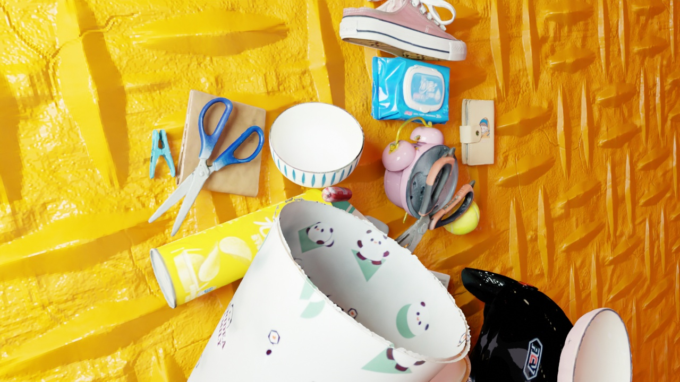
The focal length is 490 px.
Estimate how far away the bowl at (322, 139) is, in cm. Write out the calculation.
Edges: (269, 145), (363, 145)
Actual size parallel to the image plane ~ 12.0 cm
Apparent size = 363 - 269 = 94 px
Depth = focal length * actual size / apparent size = 490 * 12.0 / 94 = 62.6 cm
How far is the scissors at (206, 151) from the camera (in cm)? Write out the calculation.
Edges: (232, 103), (171, 234)
Actual size parallel to the image plane ~ 16.6 cm
Apparent size = sqrt((232 - 171)**2 + (234 - 103)**2) = 145 px
Depth = focal length * actual size / apparent size = 490 * 16.6 / 145 = 56.1 cm
